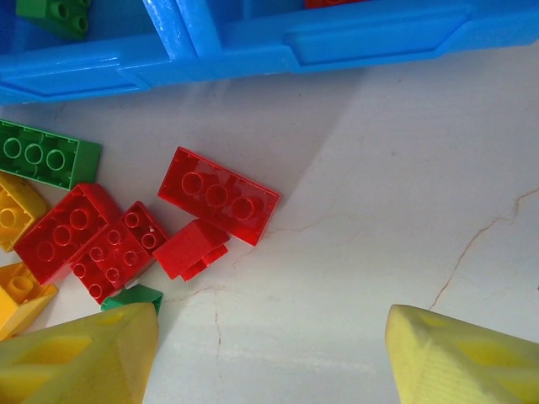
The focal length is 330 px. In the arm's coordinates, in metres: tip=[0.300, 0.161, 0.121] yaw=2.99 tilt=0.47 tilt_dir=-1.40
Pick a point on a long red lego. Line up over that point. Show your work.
Long red lego: at (87, 209)
Going straight down, the gripper lands at: (299, 254)
Offset right in the image ≈ -0.127 m
Offset up in the image ≈ 0.025 m
Image right, in the arm's axes = (cos(yaw), sin(yaw)) = (cos(2.99), sin(2.99)) = (-0.989, 0.151)
Image up, in the arm's axes = (-sin(yaw), cos(yaw)) = (-0.151, -0.989)
Move = offset right * image right + offset up * image up = -0.127 * (-0.989, 0.151) + 0.025 * (-0.151, -0.989) = (0.122, -0.044) m
New position = tip + move = (0.300, 0.161) + (0.122, -0.044) = (0.422, 0.117) m
Distance to move = sqrt(0.122^2 + (-0.044)^2) = 0.130 m
Lined up to begin with (within 0.02 m)? 0.130 >= 0.02, so no
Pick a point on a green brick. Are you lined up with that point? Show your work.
Green brick: at (36, 155)
Going straight down, the gripper lands at: (299, 254)
Offset right in the image ≈ -0.165 m
Offset up in the image ≈ 0.060 m
Image right, in the arm's axes = (cos(yaw), sin(yaw)) = (cos(2.99), sin(2.99)) = (-0.989, 0.151)
Image up, in the arm's axes = (-sin(yaw), cos(yaw)) = (-0.151, -0.989)
Move = offset right * image right + offset up * image up = -0.165 * (-0.989, 0.151) + 0.060 * (-0.151, -0.989) = (0.154, -0.084) m
New position = tip + move = (0.300, 0.161) + (0.154, -0.084) = (0.454, 0.077) m
Distance to move = sqrt(0.154^2 + (-0.084)^2) = 0.175 m
Lined up (within 0.02 m)? 0.175 >= 0.02, so no
